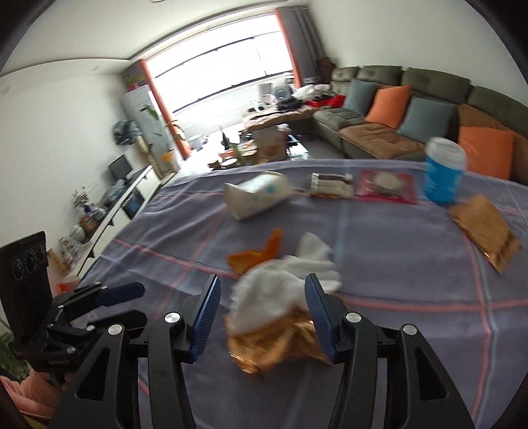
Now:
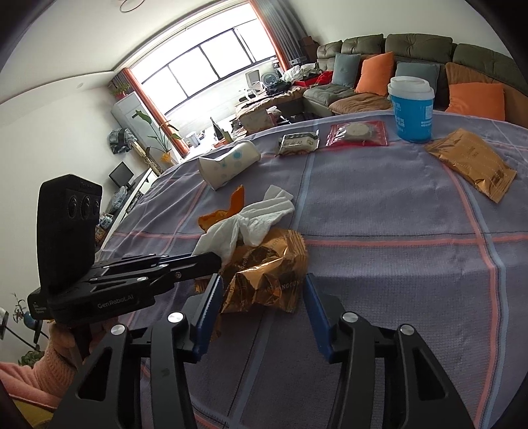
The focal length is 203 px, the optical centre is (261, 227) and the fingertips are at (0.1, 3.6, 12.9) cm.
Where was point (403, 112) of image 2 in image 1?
[437, 176]
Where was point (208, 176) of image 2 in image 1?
[236, 206]
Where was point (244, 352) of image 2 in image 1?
[284, 400]
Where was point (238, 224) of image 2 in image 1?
[288, 282]
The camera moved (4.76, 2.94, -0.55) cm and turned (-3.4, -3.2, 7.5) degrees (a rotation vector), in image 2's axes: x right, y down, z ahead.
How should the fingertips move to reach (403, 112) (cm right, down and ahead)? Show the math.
In image 1: (437, 176)
Lens distortion: too large to triangulate
Depth by eye: about 15.1 cm
Right of the camera: about 15.3 cm
Down from the camera: about -12.4 cm
From the fingertips = (right, down, depth) - fingertips = (15.3, -12.4, 15.1) - (0.1, 3.6, 12.9) = (15.2, -16.0, 2.2) cm
Between the fingers? no
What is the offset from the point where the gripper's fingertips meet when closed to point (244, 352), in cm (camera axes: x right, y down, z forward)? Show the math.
In image 1: (284, 400)
Lens distortion: too large to triangulate
Depth by eye: about 11.8 cm
Right of the camera: about -1.1 cm
Down from the camera: about 8.4 cm
From the fingertips = (right, down, depth) - fingertips = (-1.1, 8.4, 11.8) - (0.1, 3.6, 12.9) = (-1.2, 4.8, -1.1) cm
Between the fingers? no
